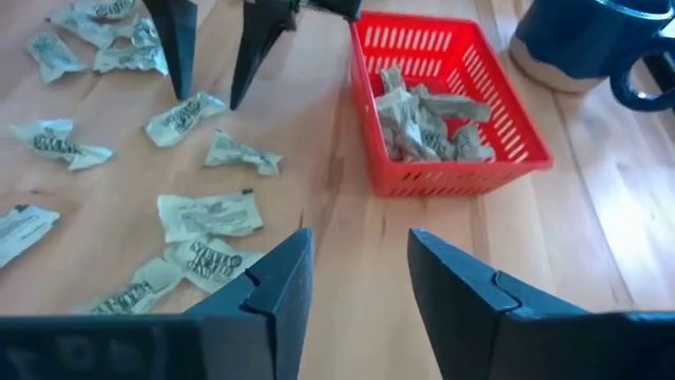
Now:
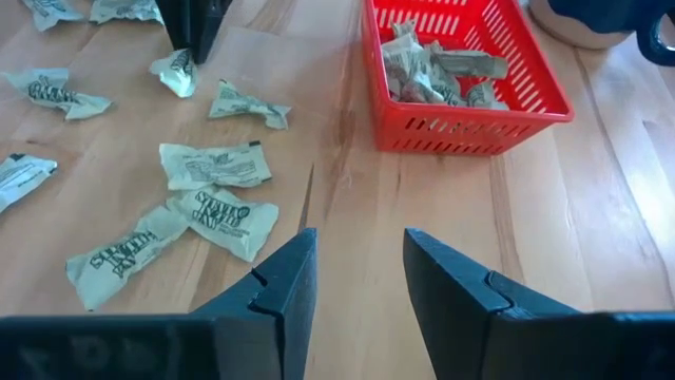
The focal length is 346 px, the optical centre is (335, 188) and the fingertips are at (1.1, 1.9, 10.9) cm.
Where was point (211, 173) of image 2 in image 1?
[205, 224]
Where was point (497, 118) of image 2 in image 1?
[482, 168]
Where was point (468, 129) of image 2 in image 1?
[455, 178]
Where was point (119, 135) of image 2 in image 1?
[119, 185]
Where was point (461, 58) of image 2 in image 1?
[446, 103]
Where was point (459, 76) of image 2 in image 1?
[445, 118]
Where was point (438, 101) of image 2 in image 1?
[430, 156]
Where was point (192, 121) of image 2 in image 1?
[188, 171]
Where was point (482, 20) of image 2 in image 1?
[463, 64]
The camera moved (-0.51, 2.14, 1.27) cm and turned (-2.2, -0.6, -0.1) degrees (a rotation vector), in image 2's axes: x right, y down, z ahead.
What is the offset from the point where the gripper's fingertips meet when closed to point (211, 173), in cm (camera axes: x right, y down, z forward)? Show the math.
Same point in image 1: (205, 224)
Lens distortion: small
Without the rotation = (205, 224) rotated by (2.2, 0.6, 0.1) degrees = (209, 210)
Shift in y = 210 - 173 = 37 px
Pixels from centre = 210 - 188 = 22 px
Depth = (focal length * move down - pixels from centre * move ahead) / shift = (346 * 2.14 - 22 * 1.27) / 37 = (740.44 - 27.94) / 37 = 712.5 / 37 = 19.3 cm
Right of the camera = (x - centre x) * depth / focal length = (211 - 335) * 19.3 / 346 = -6.9 cm
Down from the camera = (y - centre y) * depth / focal length = (173 - 188) * 19.3 / 346 = -0.8 cm
From the fingertips = (right, down, depth) - fingertips = (-6.9, -0.8, 19.3) - (1.1, 1.9, 10.9) = (-8.0, -2.7, 8.4) cm
Between the fingers? no
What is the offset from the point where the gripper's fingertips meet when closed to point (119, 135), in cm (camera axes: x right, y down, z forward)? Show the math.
Same point in image 1: (119, 185)
Lens distortion: small
Without the rotation = (119, 185) rotated by (2.2, 0.6, 0.1) degrees = (124, 171)
Shift in y = 171 - 135 = 36 px
Pixels from centre = 171 - 188 = -17 px
Depth = (focal length * move down - pixels from centre * move ahead) / shift = (346 * 2.14 - (-17) * 1.27) / 36 = (740.44 - (-21.59)) / 36 = 762.03 / 36 = 21.2 cm
Right of the camera ~ -13.4 cm
Down from the camera ~ -3.3 cm
From the fingertips = (right, down, depth) - fingertips = (-13.4, -3.3, 21.2) - (1.1, 1.9, 10.9) = (-14.5, -5.2, 10.3) cm
Between the fingers? no
